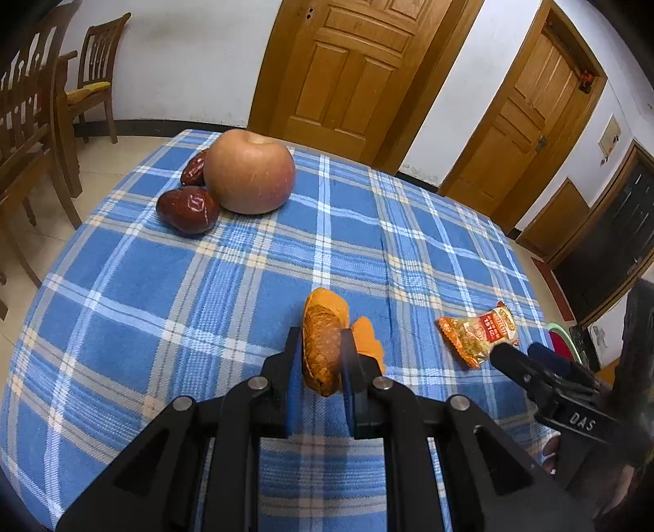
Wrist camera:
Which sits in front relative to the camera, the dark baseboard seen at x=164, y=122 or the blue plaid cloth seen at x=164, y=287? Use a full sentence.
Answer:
Comparing the dark baseboard seen at x=164, y=122 and the blue plaid cloth seen at x=164, y=287, the smaller distance from the camera belongs to the blue plaid cloth.
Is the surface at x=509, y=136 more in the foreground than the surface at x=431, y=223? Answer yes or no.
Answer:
no
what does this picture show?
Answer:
a black gripper reaches over a cloth-covered table toward a brown and orange object, with a round fruit, two dark reddish-brown date-like items and a snack packet nearby.
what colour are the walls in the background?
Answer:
they're white.
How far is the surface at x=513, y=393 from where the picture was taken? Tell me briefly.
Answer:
The depth of the surface at x=513, y=393 is 16 cm.
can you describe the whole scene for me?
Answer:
a table with a checked cloth fills most of the view, holding a round fruit, two shiny oval items, a small snack packet and a brown and orange object between the jaws of a black gripper. behind it are wooden chairs on a tiled floor, white walls and wooden doors.
